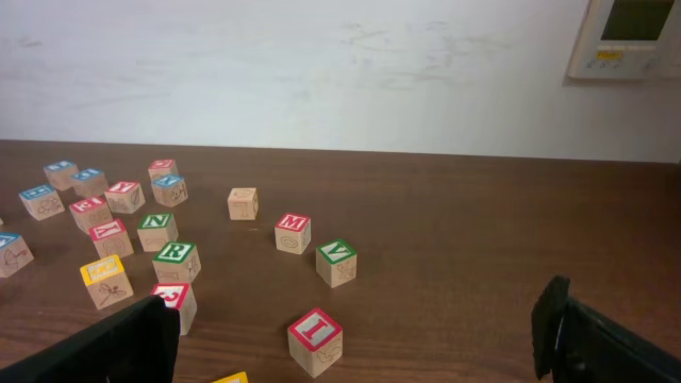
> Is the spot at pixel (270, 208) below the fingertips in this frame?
No
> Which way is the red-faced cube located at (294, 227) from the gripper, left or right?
Left
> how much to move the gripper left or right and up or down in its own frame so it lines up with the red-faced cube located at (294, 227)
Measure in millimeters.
48 millimeters to the left / 118 millimeters down
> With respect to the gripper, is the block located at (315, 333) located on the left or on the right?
Left
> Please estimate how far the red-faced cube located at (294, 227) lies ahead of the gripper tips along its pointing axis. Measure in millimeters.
About 248 millimeters
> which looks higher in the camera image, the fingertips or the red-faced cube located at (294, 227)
The red-faced cube located at (294, 227)
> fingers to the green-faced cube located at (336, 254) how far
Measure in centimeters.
About 23.9 centimeters
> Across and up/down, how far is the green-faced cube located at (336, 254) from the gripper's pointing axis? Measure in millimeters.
2 millimeters to the left / 123 millimeters down
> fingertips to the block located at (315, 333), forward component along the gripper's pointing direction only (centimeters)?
About 11.6 centimeters
